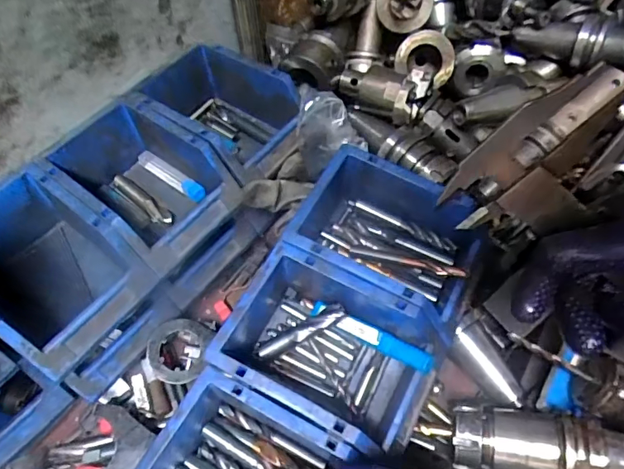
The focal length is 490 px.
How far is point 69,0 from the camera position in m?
0.38

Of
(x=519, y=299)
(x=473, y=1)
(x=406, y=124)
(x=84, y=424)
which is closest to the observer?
(x=519, y=299)

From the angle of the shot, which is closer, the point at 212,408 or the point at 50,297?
the point at 212,408

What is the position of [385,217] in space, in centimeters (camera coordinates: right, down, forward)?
(6.6, -1.6, 44.1)

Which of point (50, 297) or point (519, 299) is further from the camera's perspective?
point (50, 297)

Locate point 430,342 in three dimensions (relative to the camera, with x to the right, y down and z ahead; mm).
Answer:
(90, 82, 372)

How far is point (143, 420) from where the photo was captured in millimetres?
423

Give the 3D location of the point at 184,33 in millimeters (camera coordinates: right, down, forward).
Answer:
(-126, -199, 486)

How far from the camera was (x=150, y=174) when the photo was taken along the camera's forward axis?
0.50m

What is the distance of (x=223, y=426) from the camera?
0.39 meters

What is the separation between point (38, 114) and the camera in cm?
41.9

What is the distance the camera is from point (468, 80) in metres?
0.54

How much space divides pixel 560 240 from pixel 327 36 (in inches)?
13.60

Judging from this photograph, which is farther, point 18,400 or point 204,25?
point 204,25

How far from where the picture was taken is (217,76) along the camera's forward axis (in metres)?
0.52

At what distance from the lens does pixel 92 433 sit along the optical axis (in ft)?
1.39

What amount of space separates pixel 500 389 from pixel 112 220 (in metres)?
0.34

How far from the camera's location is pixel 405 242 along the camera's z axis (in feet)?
1.41

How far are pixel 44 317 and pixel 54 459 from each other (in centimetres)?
12.0

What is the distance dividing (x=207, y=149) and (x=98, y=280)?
0.16 meters

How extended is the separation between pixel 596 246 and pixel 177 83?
0.40 metres

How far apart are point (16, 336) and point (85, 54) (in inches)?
9.37

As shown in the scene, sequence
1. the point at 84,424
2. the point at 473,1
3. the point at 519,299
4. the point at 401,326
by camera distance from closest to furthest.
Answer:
the point at 519,299
the point at 401,326
the point at 84,424
the point at 473,1
